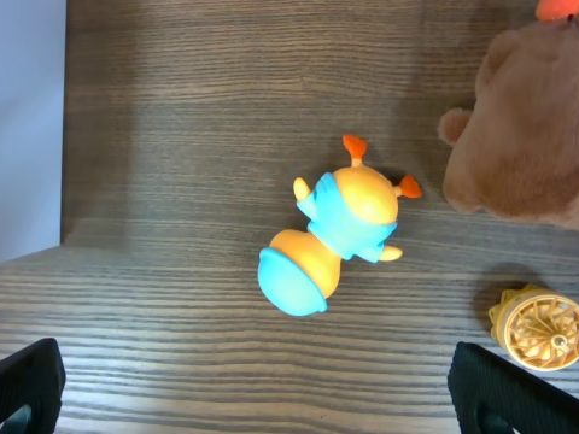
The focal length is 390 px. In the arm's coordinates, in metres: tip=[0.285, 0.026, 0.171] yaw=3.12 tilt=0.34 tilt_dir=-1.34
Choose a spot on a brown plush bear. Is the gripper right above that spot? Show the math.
Brown plush bear: pixel (559, 121)
Where the gripper would land: (281, 249)
Error right in the image ≈ 0.127 m
Error up in the image ≈ 0.070 m
Image right, in the arm's axes = (cos(yaw), sin(yaw)) = (cos(3.12), sin(3.12)) = (-1.000, 0.022)
Image up, in the arm's axes = (-sin(yaw), cos(yaw)) = (-0.022, -1.000)
Move = error right × image right + error up × image up = 0.127 × (-1.000, 0.022) + 0.070 × (-0.022, -1.000) = (-0.129, -0.067) m
Target = tip + move = (0.285, 0.026) + (-0.129, -0.067) = (0.156, -0.041) m
Distance to move = √((-0.129)² + (-0.067)²) = 0.145 m
Lined up (within 0.02 m)? 0.145 ≥ 0.02, so no
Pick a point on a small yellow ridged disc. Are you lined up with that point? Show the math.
Small yellow ridged disc: pixel (541, 328)
Where the gripper would land: (281, 249)
Error right in the image ≈ 0.161 m
Error up in the image ≈ -0.049 m
Image right, in the arm's axes = (cos(yaw), sin(yaw)) = (cos(3.12), sin(3.12)) = (-1.000, 0.022)
Image up, in the arm's axes = (-sin(yaw), cos(yaw)) = (-0.022, -1.000)
Move = error right × image right + error up × image up = 0.161 × (-1.000, 0.022) + (-0.049) × (-0.022, -1.000) = (-0.160, 0.053) m
Target = tip + move = (0.285, 0.026) + (-0.160, 0.053) = (0.125, 0.079) m
Distance to move = √((-0.160)² + 0.053²) = 0.169 m
Lined up (within 0.02 m)? 0.169 ≥ 0.02, so no
